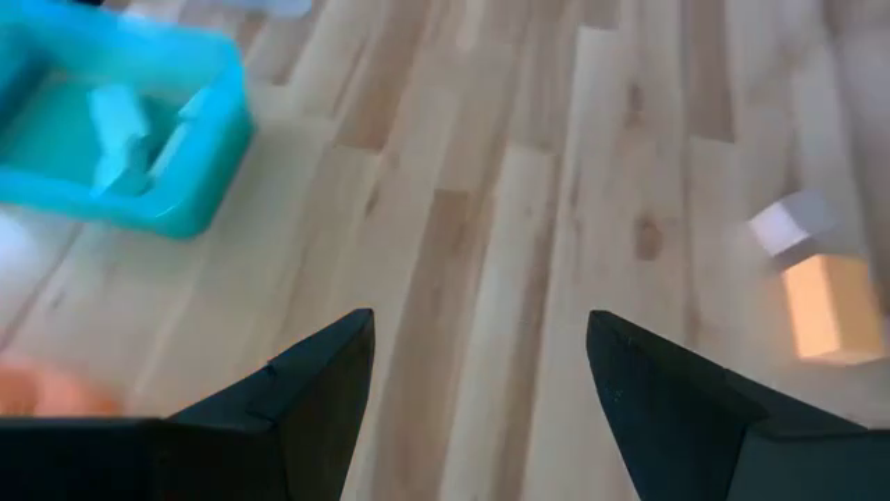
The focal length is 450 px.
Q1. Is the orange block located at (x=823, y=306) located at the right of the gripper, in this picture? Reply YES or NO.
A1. YES

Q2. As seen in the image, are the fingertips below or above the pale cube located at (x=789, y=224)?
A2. below

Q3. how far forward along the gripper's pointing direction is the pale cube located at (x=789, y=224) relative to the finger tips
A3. 18.4 cm

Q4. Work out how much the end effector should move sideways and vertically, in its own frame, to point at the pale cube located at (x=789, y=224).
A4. 21.1 cm right, 2.5 cm down

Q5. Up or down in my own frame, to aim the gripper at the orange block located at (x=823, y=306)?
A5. down

